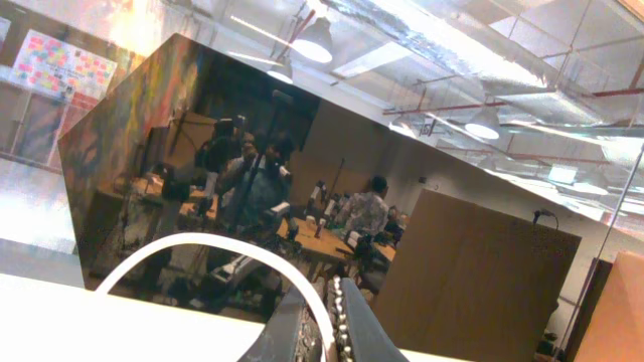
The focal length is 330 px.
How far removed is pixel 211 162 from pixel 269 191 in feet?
0.370

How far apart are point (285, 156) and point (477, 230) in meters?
0.474

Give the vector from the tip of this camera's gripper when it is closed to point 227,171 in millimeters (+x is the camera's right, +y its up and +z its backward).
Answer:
(-169, 51, -482)

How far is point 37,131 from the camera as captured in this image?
1.619 feet

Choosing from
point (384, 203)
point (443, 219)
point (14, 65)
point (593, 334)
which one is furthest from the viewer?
point (593, 334)

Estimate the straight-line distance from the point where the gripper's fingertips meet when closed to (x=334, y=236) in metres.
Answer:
0.560

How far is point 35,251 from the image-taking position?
1.677 feet

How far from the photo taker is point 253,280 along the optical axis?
0.616 metres

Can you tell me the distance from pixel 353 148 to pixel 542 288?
0.634 m

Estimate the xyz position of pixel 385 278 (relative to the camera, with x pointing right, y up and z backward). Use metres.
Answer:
(0.130, -0.205, -0.694)

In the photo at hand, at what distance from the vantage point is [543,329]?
84.5 centimetres

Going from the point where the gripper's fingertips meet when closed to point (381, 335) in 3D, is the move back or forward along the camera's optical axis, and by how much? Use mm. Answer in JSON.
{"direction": "back", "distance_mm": 31}

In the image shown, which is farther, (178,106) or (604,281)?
(604,281)

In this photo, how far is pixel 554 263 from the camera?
82.8 centimetres

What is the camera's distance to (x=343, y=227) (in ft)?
2.140

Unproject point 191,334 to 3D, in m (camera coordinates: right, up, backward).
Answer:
(-0.221, -0.255, -0.540)

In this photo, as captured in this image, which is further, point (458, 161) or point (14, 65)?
point (458, 161)

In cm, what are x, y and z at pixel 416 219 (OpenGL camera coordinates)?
(19.5, -8.2, -69.6)

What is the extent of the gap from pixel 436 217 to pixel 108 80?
661mm

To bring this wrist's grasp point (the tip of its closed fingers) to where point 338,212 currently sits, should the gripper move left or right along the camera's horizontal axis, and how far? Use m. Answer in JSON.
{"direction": "right", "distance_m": 0.029}

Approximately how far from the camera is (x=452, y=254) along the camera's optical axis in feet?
2.410

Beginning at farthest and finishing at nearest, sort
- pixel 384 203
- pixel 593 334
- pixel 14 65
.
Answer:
1. pixel 593 334
2. pixel 384 203
3. pixel 14 65

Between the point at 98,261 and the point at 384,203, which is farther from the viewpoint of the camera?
the point at 384,203

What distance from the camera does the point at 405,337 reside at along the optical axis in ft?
2.388

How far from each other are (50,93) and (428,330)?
847 millimetres

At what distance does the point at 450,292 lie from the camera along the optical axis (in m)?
0.747

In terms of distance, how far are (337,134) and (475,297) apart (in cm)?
51.4
